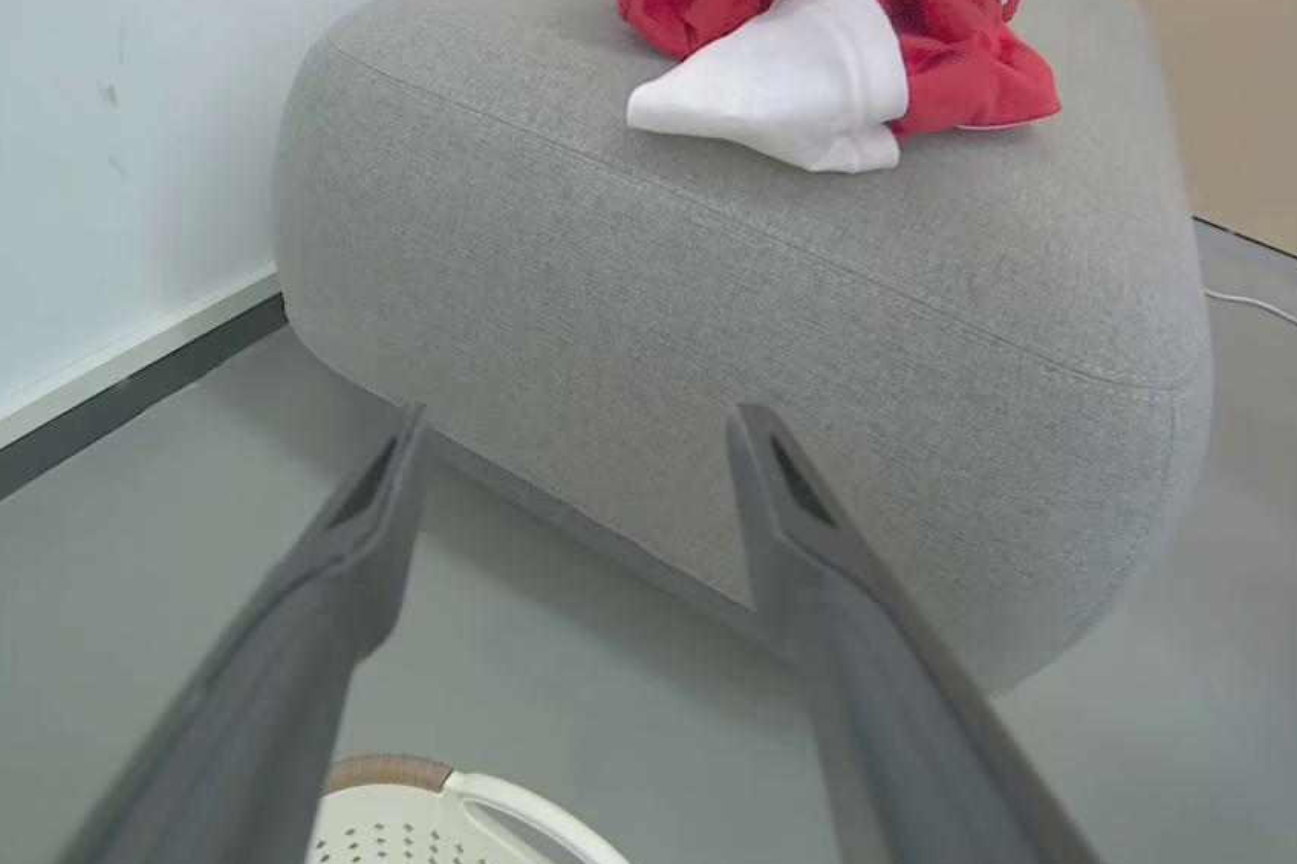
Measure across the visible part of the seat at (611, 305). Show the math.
True span ≈ 53.1 cm
Endpoints: (281, 288), (1210, 337)
Span in pixels = sqrt((1210 - 281)^2 + (337 - 288)^2) = 930 px
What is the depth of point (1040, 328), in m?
0.333
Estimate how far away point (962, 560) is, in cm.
36.0
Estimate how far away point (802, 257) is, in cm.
35.5
